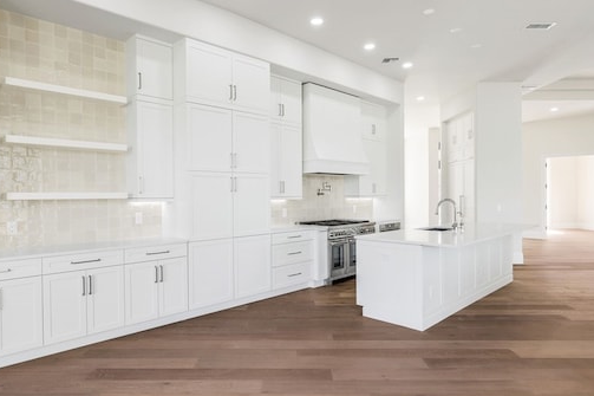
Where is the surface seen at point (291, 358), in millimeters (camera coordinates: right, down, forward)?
(-48, 1254, 3154)

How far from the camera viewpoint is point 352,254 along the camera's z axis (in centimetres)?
606

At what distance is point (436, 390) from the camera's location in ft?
8.62

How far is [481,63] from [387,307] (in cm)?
429

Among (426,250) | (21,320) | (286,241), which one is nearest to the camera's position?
(21,320)

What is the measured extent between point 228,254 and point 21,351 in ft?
6.73

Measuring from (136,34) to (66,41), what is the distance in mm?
630

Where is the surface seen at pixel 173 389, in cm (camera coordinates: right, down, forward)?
(-82, 126, 264)

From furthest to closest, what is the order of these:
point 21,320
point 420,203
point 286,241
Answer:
point 420,203 → point 286,241 → point 21,320

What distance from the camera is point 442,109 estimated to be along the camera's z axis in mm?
9069

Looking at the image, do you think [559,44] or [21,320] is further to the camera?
[559,44]

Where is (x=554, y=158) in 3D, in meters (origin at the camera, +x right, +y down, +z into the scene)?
(8.28, -1.25, 13.33)

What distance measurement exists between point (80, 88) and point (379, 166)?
4.89 m

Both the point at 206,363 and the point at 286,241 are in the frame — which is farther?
the point at 286,241

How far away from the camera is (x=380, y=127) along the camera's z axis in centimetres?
729

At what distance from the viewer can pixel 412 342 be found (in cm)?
348

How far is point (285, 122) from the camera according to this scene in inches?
218

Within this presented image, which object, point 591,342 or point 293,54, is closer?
point 591,342

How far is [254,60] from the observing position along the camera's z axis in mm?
4765

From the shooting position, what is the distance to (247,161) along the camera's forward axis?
186 inches

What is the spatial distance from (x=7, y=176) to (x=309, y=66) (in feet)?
12.1

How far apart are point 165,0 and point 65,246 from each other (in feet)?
8.13

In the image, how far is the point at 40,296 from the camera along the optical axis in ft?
10.1
